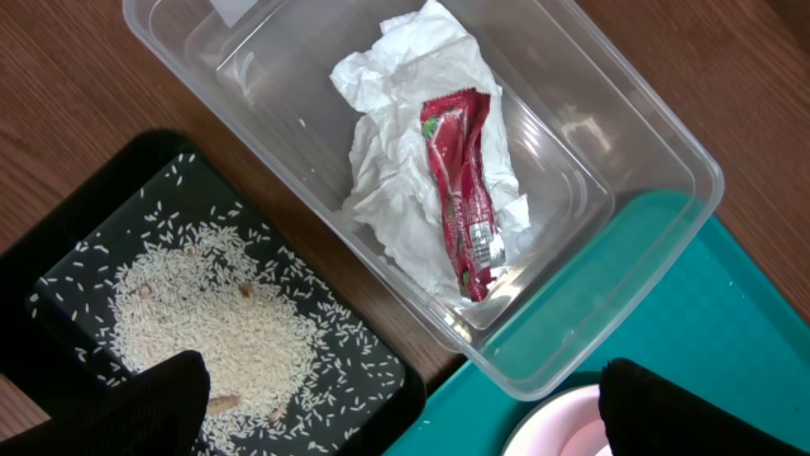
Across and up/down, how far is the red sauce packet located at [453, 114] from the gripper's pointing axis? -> The gripper should go 3.1 cm right and 2.1 cm up.
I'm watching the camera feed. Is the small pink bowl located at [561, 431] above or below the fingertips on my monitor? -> In the image, the small pink bowl located at [561, 431] is below the fingertips.
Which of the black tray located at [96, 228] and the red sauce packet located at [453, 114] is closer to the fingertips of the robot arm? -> Closer one's the red sauce packet.
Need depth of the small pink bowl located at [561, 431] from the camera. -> 33.3 cm, roughly.
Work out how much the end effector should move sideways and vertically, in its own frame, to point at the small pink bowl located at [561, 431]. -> The sideways and vertical offset from the gripper's axis to the small pink bowl located at [561, 431] is 12.6 cm right and 22.2 cm down.
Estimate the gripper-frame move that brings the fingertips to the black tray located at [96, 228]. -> The TCP reaches the black tray located at [96, 228] after a tool-frame translation of 22.7 cm left, 5.8 cm down and 19.6 cm forward.
